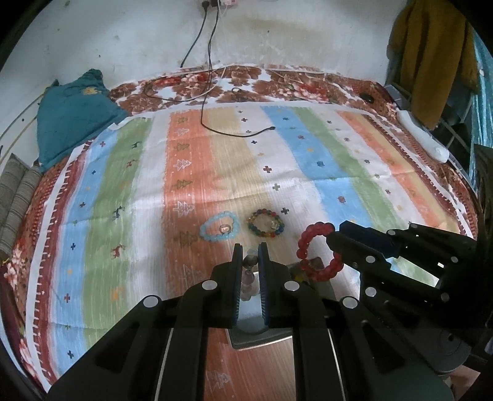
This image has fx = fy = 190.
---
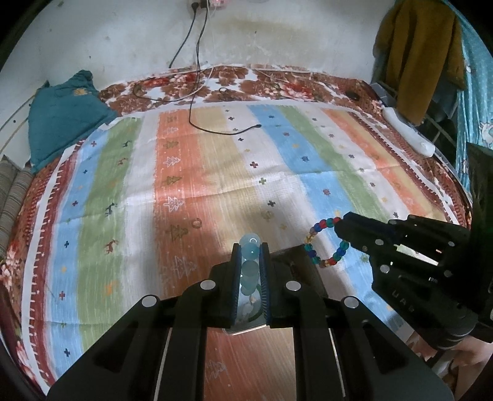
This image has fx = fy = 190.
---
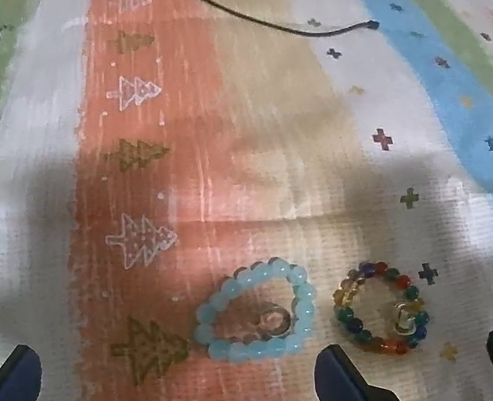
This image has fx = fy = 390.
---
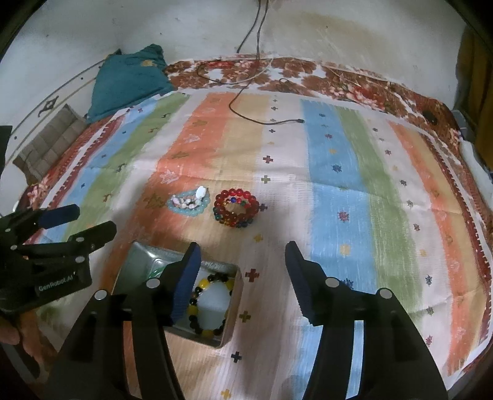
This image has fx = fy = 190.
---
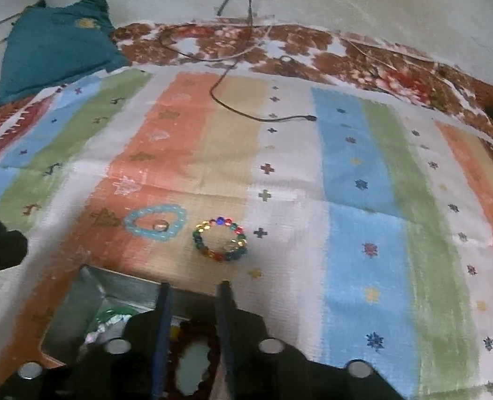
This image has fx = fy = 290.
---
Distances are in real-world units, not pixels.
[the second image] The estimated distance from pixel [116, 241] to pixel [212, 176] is 24 centimeters.
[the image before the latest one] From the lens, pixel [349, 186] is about 32 centimeters away.
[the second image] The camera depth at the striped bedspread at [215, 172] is 41 centimeters.
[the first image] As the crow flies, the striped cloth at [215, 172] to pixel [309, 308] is 38 centimeters.
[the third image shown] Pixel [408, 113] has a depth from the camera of 32 centimeters.
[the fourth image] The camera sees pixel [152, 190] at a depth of 33 centimeters.
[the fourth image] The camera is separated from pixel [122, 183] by 35 centimeters.
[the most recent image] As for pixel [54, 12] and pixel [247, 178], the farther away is pixel [54, 12].
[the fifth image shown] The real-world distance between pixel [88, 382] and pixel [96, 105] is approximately 62 centimeters.
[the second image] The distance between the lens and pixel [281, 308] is 7 centimeters.
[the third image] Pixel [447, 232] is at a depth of 26 centimeters.
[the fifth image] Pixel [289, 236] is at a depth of 34 centimeters.
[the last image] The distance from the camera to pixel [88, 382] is 5 centimeters.
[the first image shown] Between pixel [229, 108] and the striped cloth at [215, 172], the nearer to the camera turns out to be the striped cloth at [215, 172].
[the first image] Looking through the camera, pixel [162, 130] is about 49 centimeters away.
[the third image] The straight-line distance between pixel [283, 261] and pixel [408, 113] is 19 centimeters.
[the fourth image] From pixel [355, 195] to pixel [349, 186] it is 2 centimeters.
